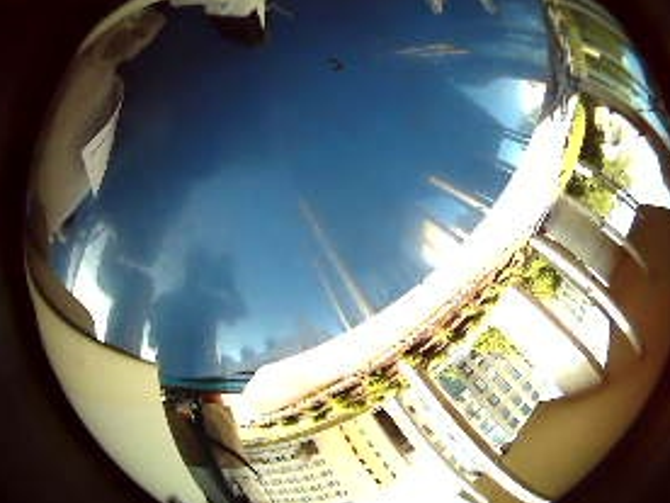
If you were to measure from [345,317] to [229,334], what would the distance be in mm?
125

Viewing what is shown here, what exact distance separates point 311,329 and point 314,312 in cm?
3.4

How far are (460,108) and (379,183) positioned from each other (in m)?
0.095

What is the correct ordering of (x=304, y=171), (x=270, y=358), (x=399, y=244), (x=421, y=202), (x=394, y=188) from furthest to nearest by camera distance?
(x=270, y=358) > (x=399, y=244) > (x=421, y=202) > (x=394, y=188) > (x=304, y=171)

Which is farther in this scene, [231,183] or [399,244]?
[399,244]

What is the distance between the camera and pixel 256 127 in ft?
0.220

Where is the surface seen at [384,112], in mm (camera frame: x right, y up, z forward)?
(27, 78, 82)

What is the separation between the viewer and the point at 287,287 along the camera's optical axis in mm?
140

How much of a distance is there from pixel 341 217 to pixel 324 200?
0.73 inches

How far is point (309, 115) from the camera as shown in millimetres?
72

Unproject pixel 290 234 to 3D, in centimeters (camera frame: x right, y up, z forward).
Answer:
(-2.8, 1.0, 11.1)

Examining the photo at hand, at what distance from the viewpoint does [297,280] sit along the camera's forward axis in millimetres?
139

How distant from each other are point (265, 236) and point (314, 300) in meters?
0.081

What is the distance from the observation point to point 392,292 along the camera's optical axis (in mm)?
225

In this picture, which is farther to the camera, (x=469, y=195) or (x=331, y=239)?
(x=469, y=195)

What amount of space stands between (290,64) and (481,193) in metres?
0.249

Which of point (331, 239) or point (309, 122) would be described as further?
point (331, 239)

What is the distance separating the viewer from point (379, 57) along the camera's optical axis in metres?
0.059

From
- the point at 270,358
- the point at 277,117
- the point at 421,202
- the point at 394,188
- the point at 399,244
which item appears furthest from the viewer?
the point at 270,358

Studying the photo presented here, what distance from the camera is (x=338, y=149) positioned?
8.8 cm

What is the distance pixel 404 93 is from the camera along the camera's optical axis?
0.077 m

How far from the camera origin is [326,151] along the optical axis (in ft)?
0.285

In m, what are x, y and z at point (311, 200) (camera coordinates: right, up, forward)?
(-0.014, 0.029, 0.102)
